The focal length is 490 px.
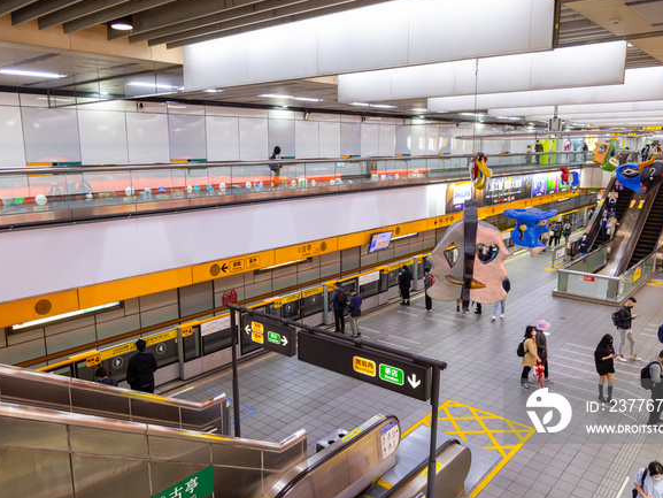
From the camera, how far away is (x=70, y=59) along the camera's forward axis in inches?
327

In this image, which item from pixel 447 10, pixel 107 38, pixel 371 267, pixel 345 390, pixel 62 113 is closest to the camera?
pixel 447 10

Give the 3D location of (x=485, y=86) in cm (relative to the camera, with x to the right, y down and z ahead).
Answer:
(271, -285, 869)

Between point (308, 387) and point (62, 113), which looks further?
point (62, 113)

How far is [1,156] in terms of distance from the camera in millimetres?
11859

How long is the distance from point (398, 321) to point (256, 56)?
8.86m

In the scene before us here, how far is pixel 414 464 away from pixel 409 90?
699 cm

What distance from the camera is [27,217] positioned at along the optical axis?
6.82 metres

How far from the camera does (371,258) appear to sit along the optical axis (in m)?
16.0

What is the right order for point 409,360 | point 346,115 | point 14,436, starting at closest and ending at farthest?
1. point 14,436
2. point 409,360
3. point 346,115

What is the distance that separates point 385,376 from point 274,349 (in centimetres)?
179

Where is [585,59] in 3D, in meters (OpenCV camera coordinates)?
(3.85, -2.88, 7.52)

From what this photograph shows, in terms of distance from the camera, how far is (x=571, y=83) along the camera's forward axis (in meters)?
7.74

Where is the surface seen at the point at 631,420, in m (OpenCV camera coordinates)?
(5.28, 3.01, 8.83)

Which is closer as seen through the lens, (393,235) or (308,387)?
(308,387)

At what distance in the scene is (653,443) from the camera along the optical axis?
8053 millimetres

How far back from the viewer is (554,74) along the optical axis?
7.92 m

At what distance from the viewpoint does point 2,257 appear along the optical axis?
21.6ft

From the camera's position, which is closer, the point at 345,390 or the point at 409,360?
the point at 409,360

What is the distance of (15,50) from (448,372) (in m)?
9.92

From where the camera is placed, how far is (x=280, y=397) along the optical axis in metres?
9.78

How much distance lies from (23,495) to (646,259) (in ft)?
65.6

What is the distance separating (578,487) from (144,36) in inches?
359
